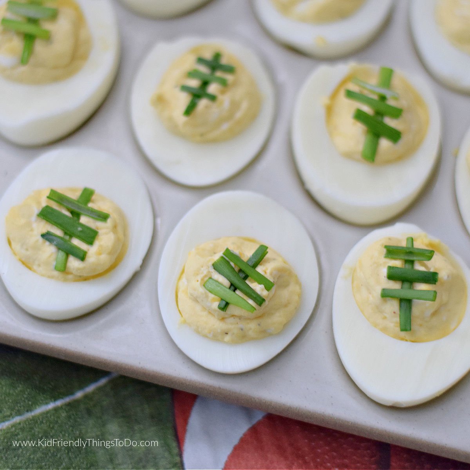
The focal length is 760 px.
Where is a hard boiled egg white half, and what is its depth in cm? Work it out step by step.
Position in the image: (237, 225)
Opposite edges: (216, 371), (254, 193)
Size in pixels = sqrt((254 - 216)^2 + (371 - 193)^2) = 182 px
Real size: about 5.0 cm
Depth = focal length * real size / size in pixels = 760 * 5.0 / 182 = 20.9 cm
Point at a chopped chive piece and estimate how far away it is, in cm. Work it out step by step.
Position in the image: (405, 301)
Opposite edges: (404, 330), (409, 236)
Size in pixels = sqrt((409 - 404)^2 + (330 - 236)^2) = 94 px
Real size: about 2.4 cm
Depth = focal length * real size / size in pixels = 760 * 2.4 / 94 = 19.4 cm
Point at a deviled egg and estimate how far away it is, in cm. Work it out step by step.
Position in the image: (251, 295)
Opposite edges: (217, 371), (255, 193)
Size in pixels = sqrt((255 - 217)^2 + (371 - 193)^2) = 182 px
Real size: about 4.9 cm
Depth = focal length * real size / size in pixels = 760 * 4.9 / 182 = 20.5 cm
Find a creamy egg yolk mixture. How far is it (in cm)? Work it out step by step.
Position in the image: (235, 315)
Opposite edges: (177, 287), (299, 301)
Size in pixels = sqrt((299 - 177)^2 + (301 - 287)^2) = 123 px
Real size: about 3.3 cm
Depth = focal length * real size / size in pixels = 760 * 3.3 / 123 = 20.4 cm
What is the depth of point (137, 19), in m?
0.241
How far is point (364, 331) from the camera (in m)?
0.201
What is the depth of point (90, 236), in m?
0.205
